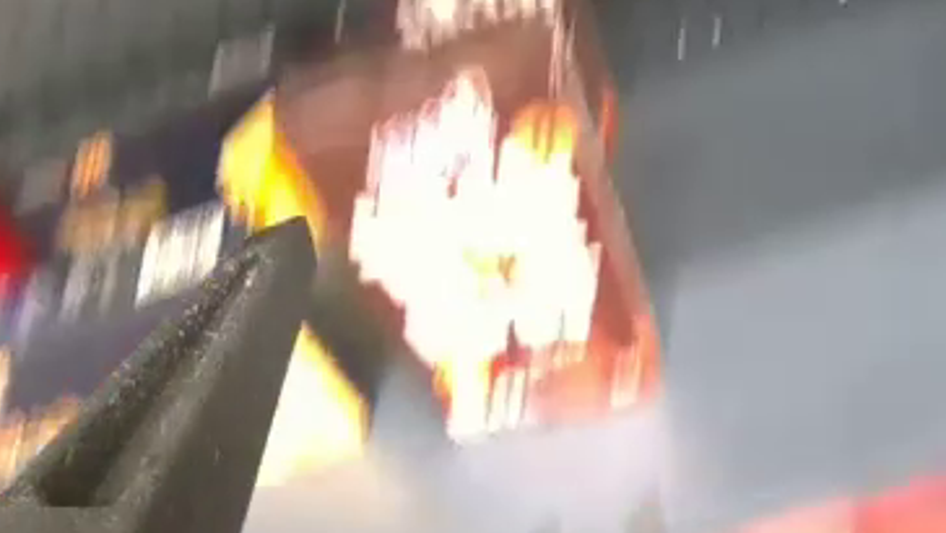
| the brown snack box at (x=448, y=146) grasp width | 86 mm |
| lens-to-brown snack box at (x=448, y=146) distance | 245 mm |
